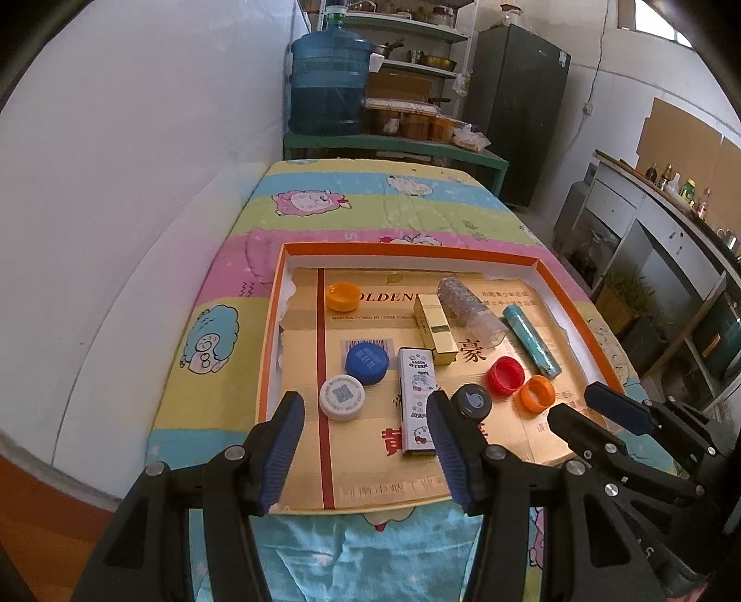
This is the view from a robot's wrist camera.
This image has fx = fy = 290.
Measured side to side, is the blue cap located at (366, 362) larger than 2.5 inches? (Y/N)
N
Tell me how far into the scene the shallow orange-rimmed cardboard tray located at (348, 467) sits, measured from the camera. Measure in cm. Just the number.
16.0
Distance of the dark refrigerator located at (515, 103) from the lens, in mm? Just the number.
1301
